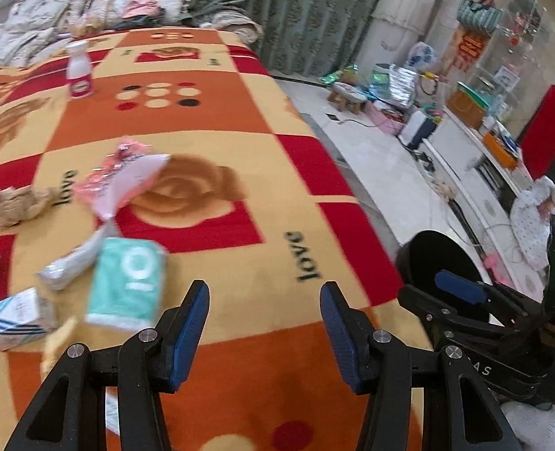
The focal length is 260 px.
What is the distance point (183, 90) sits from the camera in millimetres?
381

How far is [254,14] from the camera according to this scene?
1430mm

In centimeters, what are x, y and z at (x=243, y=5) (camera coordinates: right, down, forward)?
(-21.1, -151.7, 127.3)

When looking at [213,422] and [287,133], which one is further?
[287,133]

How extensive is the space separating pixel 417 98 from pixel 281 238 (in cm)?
203.4

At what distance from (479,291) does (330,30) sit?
2.34 metres

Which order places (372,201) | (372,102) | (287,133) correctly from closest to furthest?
(287,133)
(372,201)
(372,102)

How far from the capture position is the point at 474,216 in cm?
125.8

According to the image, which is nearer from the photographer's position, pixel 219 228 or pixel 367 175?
pixel 219 228

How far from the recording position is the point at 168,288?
0.616ft

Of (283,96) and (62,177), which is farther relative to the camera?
(283,96)

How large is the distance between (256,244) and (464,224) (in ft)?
5.26

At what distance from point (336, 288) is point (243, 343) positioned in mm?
106

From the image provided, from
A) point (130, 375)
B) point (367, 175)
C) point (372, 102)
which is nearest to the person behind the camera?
point (130, 375)

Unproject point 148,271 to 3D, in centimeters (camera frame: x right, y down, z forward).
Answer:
(-9.3, 3.4, 16.8)

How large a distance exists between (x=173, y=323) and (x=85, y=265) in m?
0.14

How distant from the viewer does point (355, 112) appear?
173.9cm

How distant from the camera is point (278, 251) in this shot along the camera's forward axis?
0.788ft

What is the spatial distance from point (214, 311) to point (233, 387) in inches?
2.45

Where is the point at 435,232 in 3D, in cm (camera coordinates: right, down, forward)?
(25.7, 1.1, 36.0)

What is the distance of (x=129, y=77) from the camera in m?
0.38

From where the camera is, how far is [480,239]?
4.003 feet

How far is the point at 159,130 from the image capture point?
11.78 inches
